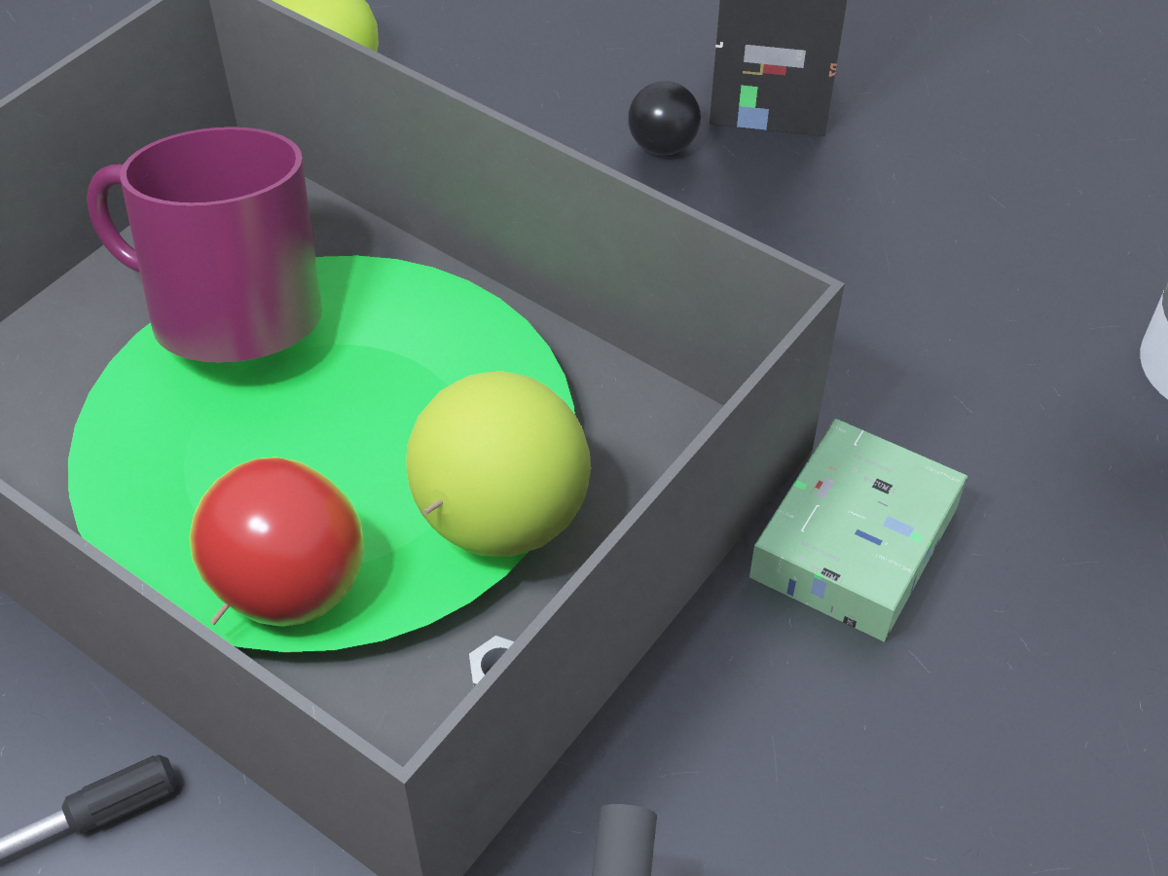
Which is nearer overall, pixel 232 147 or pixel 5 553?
pixel 5 553

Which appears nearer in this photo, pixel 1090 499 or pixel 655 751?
pixel 655 751

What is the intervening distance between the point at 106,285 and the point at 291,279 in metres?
0.152

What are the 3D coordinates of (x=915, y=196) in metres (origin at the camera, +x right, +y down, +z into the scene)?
(0.193, -0.141, 0.892)

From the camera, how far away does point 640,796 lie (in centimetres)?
65.6

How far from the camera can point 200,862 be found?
0.637 metres

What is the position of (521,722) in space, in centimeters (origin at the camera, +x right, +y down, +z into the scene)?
(-2.5, 11.2, 60.2)

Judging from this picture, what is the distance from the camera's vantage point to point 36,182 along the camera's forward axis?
79.7 cm

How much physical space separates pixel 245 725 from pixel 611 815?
15.1 centimetres

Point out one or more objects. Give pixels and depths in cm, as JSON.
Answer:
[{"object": "mug", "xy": [220, 249], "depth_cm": 71.6}, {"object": "box", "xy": [857, 529], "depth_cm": 71.0}]

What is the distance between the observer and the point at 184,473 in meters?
0.755

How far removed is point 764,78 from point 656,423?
0.245 meters

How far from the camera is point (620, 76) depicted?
0.960m

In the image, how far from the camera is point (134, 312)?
82.8 cm

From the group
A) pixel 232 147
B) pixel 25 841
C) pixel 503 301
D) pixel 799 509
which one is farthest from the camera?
pixel 503 301

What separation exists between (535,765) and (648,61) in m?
0.500

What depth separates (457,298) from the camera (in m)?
0.814

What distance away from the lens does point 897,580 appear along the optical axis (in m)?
0.692
